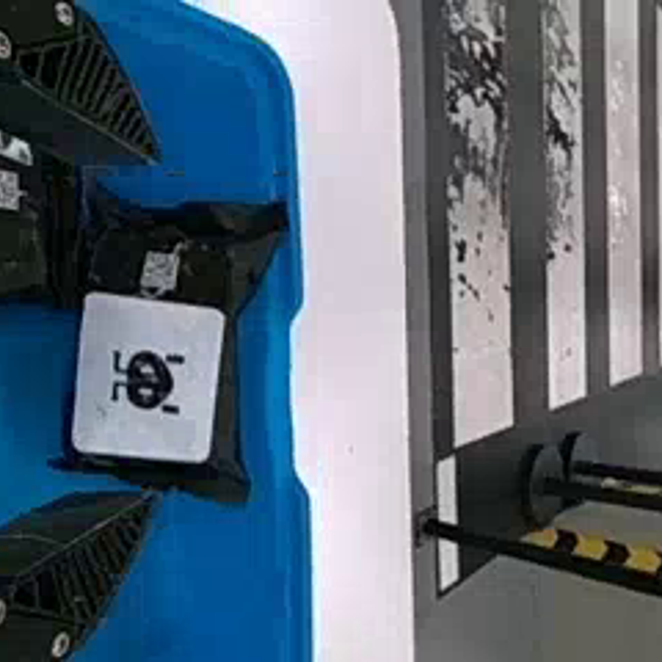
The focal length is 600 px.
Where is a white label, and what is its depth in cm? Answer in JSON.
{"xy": [150, 340], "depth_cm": 24.0}
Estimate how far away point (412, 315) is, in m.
1.727
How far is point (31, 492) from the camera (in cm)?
25.4
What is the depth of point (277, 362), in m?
0.274
